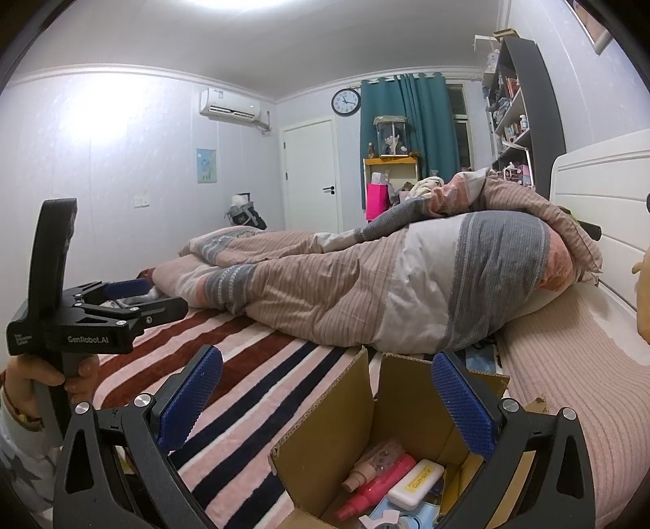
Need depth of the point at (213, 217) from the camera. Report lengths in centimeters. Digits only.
254.4

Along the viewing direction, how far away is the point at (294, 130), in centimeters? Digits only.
317.0

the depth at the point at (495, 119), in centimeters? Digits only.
166.6

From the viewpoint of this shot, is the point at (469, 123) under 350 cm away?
yes

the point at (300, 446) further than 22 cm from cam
no

